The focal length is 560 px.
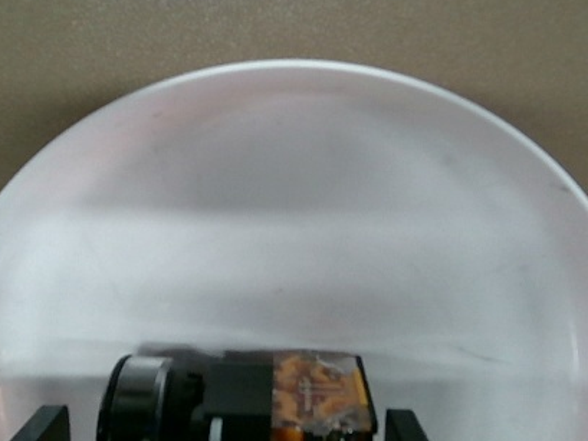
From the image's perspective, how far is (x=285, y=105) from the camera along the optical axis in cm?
13.6

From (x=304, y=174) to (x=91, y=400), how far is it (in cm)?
9.1

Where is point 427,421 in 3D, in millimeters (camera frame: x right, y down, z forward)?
(39, 59, 163)

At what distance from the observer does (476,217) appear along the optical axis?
5.82 inches

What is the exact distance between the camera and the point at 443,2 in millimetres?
138

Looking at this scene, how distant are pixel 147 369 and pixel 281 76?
79 millimetres

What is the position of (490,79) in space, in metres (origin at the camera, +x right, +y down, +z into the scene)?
(0.050, -0.036, 0.143)

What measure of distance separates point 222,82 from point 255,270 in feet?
0.172

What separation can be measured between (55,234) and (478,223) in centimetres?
11.1

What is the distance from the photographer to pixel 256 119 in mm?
138

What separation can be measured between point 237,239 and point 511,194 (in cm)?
7.1

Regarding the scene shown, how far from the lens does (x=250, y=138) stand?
0.461 ft

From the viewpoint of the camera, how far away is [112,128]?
128mm

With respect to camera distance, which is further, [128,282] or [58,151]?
[128,282]

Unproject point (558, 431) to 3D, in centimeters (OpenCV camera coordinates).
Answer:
(7.5, 6.0, 16.0)

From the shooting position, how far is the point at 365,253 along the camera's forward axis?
0.151 meters

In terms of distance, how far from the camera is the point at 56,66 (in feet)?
0.456

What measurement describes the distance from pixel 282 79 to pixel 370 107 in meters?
0.023

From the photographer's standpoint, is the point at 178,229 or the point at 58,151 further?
the point at 178,229

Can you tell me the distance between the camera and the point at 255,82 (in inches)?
5.04
